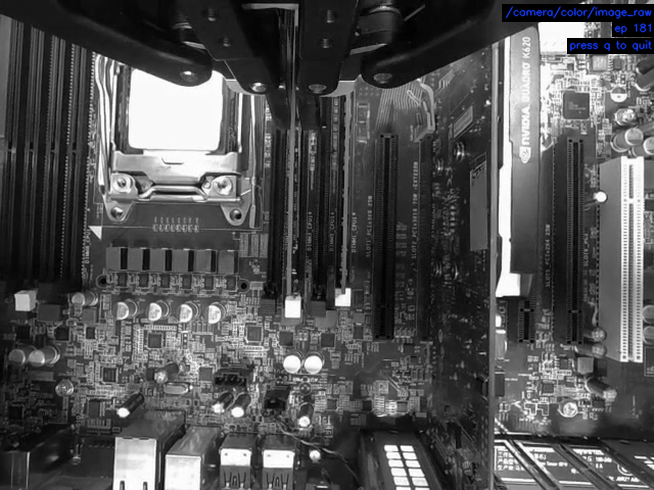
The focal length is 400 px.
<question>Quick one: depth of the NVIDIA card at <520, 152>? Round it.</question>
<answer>Approximately 11 cm.</answer>
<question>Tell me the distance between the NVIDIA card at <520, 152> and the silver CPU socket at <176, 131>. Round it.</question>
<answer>Approximately 14 cm.</answer>
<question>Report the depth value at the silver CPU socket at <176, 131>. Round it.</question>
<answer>Approximately 18 cm.</answer>
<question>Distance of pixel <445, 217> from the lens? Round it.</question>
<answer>Approximately 15 cm.</answer>
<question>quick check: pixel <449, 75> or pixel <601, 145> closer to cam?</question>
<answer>Pixel <449, 75>.</answer>
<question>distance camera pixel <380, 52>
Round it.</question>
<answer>Approximately 10 cm.</answer>
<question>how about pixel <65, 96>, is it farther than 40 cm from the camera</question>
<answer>No.</answer>
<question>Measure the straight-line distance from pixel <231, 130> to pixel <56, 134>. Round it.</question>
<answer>Approximately 8 cm.</answer>
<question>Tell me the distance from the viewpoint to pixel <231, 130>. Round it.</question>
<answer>Approximately 18 cm.</answer>
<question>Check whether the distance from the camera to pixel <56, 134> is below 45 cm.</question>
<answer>Yes.</answer>
